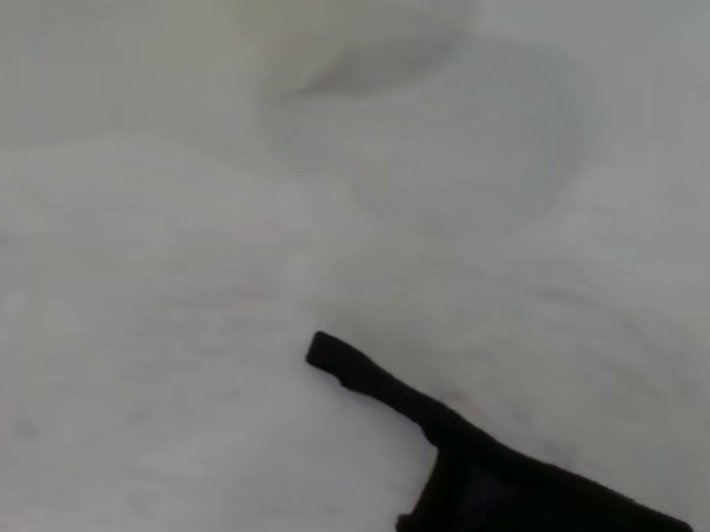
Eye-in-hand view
The spot at pixel (x=201, y=163) sits 23.3 centimeters from the camera.
The estimated distance from the spot at pixel (x=687, y=429) to the spot at pixel (x=201, y=163) is 14.0 centimeters.
Measured from the camera, the spot at pixel (x=599, y=256) is 22.4 centimeters away.
The depth of the spot at pixel (x=687, y=429) is 20.4 centimeters.
Seen from the camera, the spot at pixel (x=133, y=266) lies at a depth of 22.0 centimeters.
Measured from the camera, the spot at pixel (x=9, y=464) is 19.7 centimeters away.
The distance between the lens and the spot at pixel (x=490, y=389) is 20.8 centimeters.
A string stretched from the spot at pixel (x=490, y=389) to the spot at pixel (x=9, y=464) would measure 11.3 centimeters.
